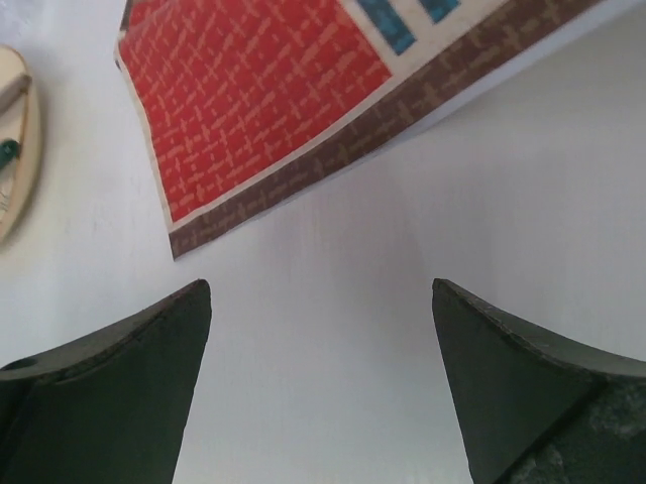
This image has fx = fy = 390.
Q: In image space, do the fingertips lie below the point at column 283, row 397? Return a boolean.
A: False
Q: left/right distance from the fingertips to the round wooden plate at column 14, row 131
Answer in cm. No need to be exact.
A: 24 left
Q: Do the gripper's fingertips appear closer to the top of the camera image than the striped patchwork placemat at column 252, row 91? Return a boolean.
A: False
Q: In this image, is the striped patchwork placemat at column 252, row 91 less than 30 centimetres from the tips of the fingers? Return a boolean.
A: True
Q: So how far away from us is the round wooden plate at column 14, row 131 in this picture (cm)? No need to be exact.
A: 30
